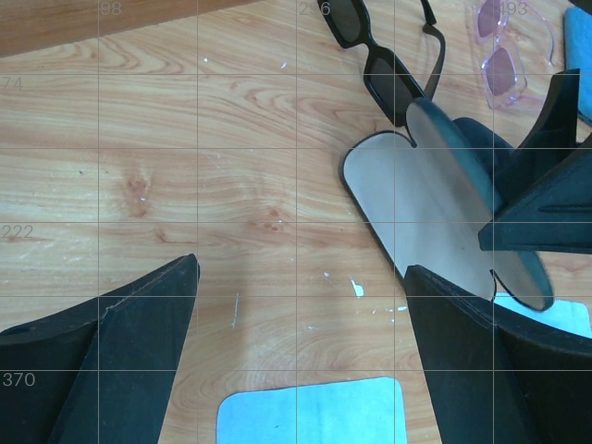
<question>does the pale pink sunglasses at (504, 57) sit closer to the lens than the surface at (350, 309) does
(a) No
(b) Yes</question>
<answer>(a)</answer>
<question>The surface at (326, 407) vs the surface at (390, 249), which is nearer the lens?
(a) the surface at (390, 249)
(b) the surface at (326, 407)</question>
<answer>(b)</answer>
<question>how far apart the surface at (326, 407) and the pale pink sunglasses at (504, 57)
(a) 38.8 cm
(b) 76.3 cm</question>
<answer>(a)</answer>
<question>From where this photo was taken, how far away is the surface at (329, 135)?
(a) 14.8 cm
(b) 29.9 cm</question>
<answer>(b)</answer>
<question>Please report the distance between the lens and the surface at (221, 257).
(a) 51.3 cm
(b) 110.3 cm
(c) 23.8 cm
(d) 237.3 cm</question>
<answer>(c)</answer>
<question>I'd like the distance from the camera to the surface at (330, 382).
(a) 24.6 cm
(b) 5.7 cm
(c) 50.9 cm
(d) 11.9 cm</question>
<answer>(a)</answer>
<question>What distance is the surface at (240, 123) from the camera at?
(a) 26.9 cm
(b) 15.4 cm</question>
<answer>(a)</answer>
